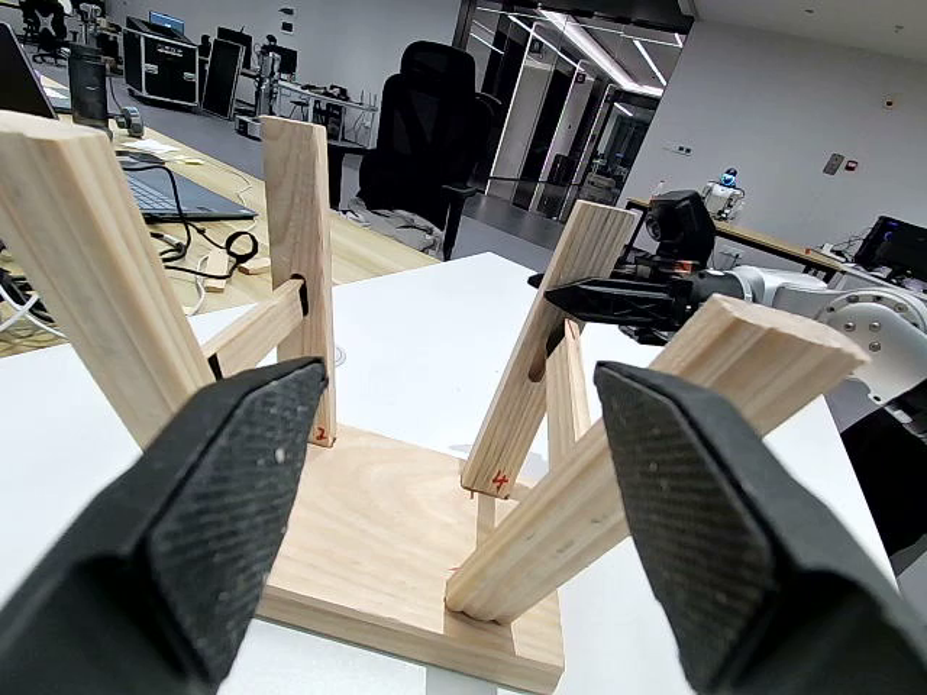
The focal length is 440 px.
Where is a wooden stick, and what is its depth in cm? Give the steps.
Position in the image: (73, 225)
Edges: (39, 293), (151, 244)
Size in the image = √((151 - 39)² + (293 - 244)²) = 122 px
Actual size ≈ 2.9 cm
Distance = focal length × actual size / size in the image = 440 × 2.9 / 122 = 10.5 cm
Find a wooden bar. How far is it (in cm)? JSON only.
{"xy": [597, 232], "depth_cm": 27.1}
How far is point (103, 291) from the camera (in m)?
0.11
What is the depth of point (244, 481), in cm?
6.8
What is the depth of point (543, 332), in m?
0.28
